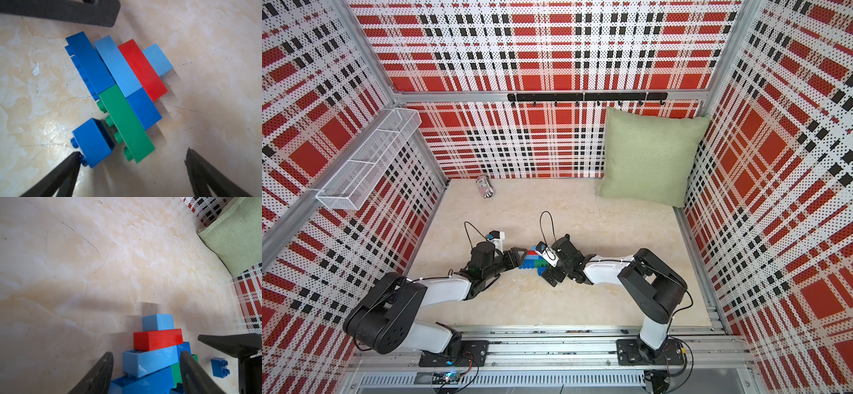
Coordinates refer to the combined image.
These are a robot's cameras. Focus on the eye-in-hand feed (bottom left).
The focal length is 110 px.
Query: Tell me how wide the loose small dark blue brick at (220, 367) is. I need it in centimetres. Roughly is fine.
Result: roughly 3 cm
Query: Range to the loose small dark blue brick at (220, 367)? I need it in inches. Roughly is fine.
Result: roughly 9 in
